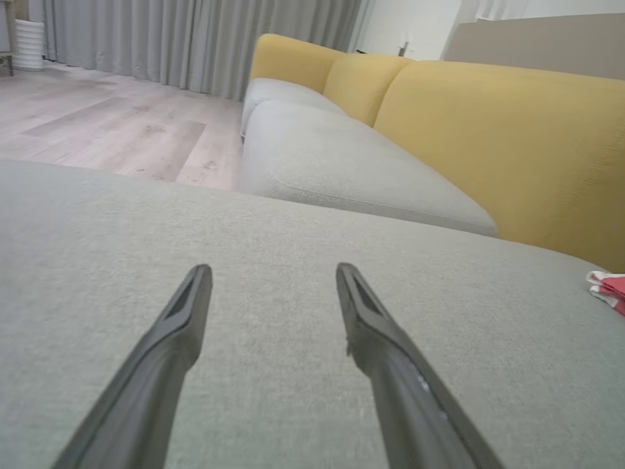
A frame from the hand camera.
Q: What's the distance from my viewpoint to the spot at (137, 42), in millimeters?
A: 2994
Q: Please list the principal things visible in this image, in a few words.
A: Sofa, curtains, wooden floor, gripper fingers, red and white item
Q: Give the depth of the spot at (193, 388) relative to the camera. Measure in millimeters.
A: 160
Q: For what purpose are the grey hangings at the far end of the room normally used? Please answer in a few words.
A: Covering windows and blocking light
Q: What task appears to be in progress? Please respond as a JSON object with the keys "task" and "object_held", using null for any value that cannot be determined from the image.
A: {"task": null, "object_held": "none"}
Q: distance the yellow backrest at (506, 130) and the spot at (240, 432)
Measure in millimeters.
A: 959
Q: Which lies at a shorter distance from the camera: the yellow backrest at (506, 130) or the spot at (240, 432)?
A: spot at (240, 432)
